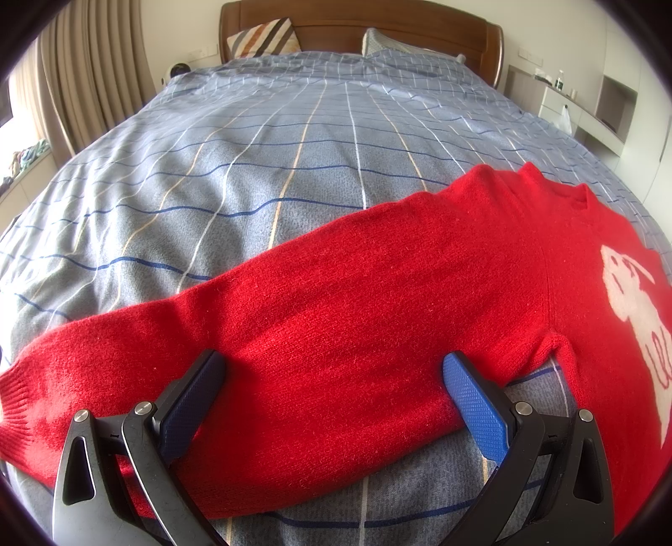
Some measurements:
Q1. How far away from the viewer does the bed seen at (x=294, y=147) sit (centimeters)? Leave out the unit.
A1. 20.0

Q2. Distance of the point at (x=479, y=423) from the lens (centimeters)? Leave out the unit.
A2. 6.1

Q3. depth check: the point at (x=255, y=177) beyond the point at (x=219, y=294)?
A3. yes

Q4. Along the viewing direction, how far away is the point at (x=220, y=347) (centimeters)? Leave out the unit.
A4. 9.4

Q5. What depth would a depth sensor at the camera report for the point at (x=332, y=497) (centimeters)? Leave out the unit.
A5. 6.0

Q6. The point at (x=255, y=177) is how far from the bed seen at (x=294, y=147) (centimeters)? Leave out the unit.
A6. 6.0

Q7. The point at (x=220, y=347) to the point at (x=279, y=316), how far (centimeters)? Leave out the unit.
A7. 2.7

